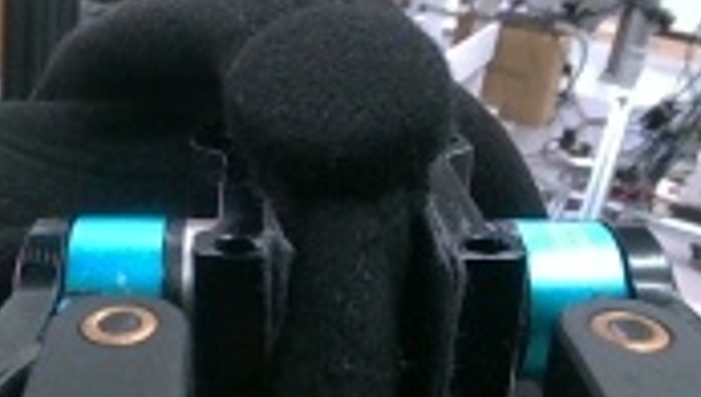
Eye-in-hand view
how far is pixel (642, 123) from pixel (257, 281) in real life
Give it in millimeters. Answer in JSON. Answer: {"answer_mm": 3582}
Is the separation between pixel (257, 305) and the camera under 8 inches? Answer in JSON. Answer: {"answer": true}
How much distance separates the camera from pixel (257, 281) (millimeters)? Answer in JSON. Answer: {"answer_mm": 85}
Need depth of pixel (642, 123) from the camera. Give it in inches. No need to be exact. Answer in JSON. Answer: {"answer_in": 137}
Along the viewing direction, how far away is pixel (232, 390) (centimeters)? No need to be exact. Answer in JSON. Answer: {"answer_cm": 9}
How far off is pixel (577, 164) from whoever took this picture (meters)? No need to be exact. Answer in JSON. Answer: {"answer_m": 3.48}
